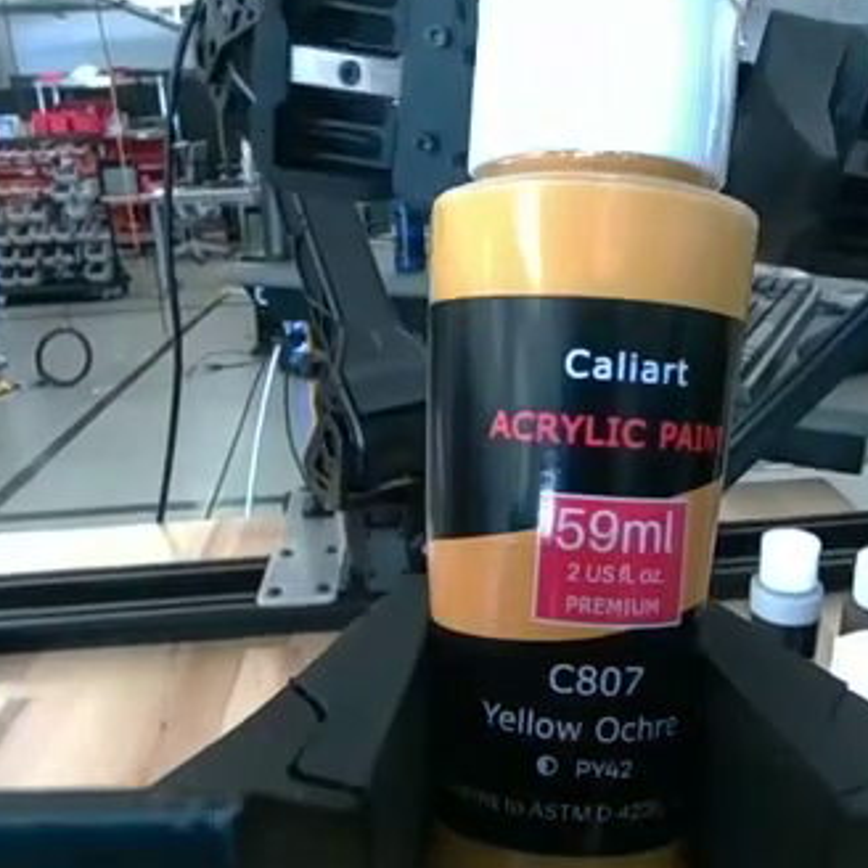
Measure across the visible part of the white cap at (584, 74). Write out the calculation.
Physical size ≈ 2.5 cm
Edge pixels: (476, 69), (735, 83)
Apparent size = √((735 - 476)² + (83 - 69)²) = 259 px
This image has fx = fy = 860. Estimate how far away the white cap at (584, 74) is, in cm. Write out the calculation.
Depth = focal length · physical size / apparent size = 860 · 2.5 / 259 = 8.3 cm
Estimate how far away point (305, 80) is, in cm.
22.0
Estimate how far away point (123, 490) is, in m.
2.950
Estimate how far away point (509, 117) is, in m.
0.079
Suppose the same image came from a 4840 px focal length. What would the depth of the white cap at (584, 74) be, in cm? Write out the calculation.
Depth = focal length · physical size / apparent size = 4840 · 2.5 / 259 = 46.7 cm
